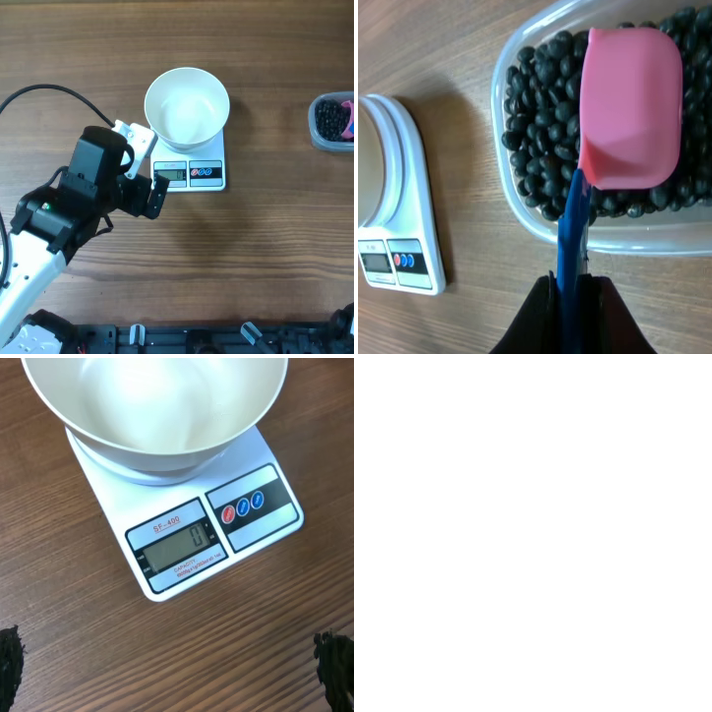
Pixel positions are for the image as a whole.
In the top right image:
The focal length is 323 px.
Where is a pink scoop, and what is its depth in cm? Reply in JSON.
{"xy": [630, 106], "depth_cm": 12.0}
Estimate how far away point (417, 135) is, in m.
0.33
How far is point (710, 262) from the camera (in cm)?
19.3
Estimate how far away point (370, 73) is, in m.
0.39
